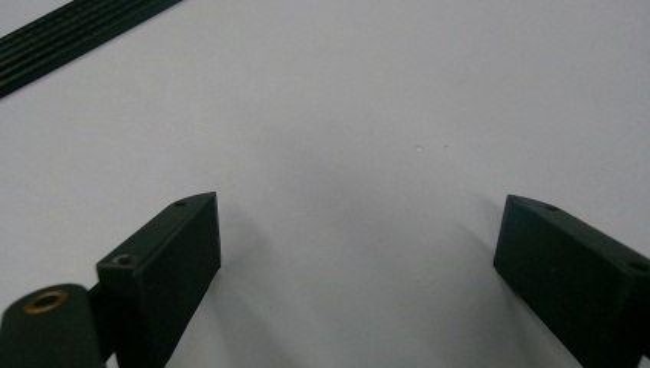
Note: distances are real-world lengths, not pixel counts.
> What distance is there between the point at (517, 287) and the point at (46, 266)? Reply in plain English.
Taking depth into account, the point at (517, 287) and the point at (46, 266) are 14.5 cm apart.
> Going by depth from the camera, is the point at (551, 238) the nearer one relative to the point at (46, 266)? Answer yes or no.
yes
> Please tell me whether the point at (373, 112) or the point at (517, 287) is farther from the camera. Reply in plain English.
Between the point at (373, 112) and the point at (517, 287), the object deeper in the scene is the point at (373, 112).
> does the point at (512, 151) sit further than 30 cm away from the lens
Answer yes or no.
no
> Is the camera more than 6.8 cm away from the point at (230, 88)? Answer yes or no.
yes
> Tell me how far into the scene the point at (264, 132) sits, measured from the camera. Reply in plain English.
The z-distance from the camera to the point at (264, 132) is 12.8 cm.
